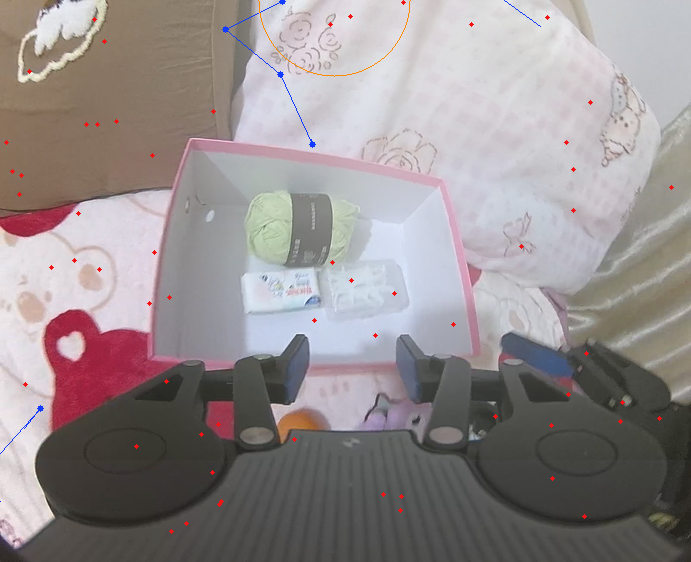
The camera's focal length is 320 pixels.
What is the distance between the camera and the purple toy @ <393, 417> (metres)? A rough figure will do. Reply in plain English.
The distance from the camera to the purple toy @ <393, 417> is 0.31 meters.
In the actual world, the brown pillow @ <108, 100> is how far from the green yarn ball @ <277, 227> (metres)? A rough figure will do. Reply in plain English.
The brown pillow @ <108, 100> and the green yarn ball @ <277, 227> sit about 0.23 meters from each other.
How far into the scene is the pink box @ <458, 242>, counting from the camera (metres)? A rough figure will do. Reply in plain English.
The camera depth at the pink box @ <458, 242> is 0.33 meters.
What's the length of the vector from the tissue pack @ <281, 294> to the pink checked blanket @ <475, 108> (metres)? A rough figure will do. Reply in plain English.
Measured point to point, the tissue pack @ <281, 294> and the pink checked blanket @ <475, 108> are 0.29 meters apart.
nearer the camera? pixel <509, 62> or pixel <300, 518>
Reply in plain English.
Between pixel <509, 62> and pixel <300, 518>, the lens is nearest to pixel <300, 518>.
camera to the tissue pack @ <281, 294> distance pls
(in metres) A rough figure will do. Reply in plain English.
The distance between the lens and the tissue pack @ <281, 294> is 0.33 meters.
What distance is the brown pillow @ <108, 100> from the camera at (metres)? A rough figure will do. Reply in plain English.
Relative to the camera, the brown pillow @ <108, 100> sits at a depth of 0.22 meters.
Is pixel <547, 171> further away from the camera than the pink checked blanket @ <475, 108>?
Yes
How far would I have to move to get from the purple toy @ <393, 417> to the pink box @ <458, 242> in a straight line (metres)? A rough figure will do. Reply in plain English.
Going straight from the purple toy @ <393, 417> to the pink box @ <458, 242> covers 0.20 meters.
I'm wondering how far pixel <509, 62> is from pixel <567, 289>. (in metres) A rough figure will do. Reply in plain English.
A string stretched from pixel <567, 289> to pixel <509, 62> would measure 0.41 meters.
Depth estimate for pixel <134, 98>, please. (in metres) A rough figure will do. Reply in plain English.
Along the camera's viewing axis, pixel <134, 98> is 0.23 meters out.
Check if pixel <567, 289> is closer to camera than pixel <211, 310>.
No
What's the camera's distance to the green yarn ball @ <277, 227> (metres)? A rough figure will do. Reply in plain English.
The green yarn ball @ <277, 227> is at a depth of 0.31 meters.
